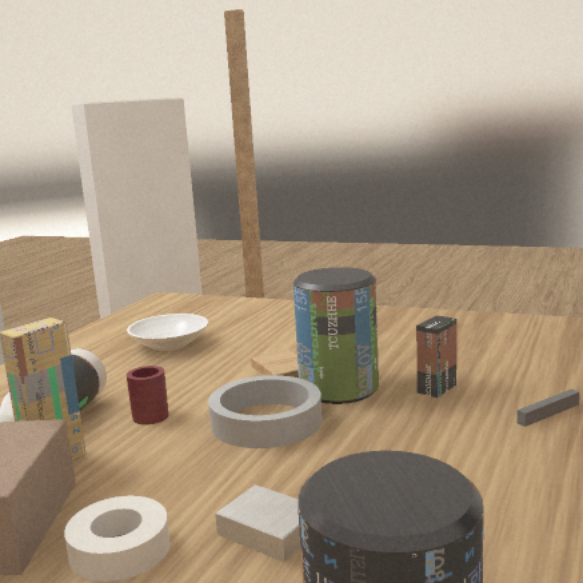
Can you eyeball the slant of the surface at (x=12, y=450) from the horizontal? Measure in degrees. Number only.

0

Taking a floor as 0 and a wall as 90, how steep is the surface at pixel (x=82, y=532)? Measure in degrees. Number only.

0

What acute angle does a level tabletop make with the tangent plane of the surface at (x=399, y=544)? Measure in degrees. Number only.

46

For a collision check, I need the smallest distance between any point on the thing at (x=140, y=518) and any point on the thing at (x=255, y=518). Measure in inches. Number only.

1.2

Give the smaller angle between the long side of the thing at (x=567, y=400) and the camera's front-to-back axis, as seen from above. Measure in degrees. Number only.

58

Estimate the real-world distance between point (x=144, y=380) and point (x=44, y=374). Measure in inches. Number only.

3.9

